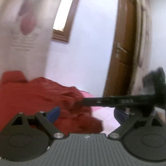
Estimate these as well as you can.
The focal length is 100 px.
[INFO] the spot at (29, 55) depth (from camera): 433 mm.
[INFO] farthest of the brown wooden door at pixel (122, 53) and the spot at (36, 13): The brown wooden door at pixel (122, 53).
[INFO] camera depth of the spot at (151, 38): 921 mm.
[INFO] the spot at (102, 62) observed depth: 836 mm.
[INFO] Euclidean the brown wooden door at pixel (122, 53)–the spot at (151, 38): 529 mm.
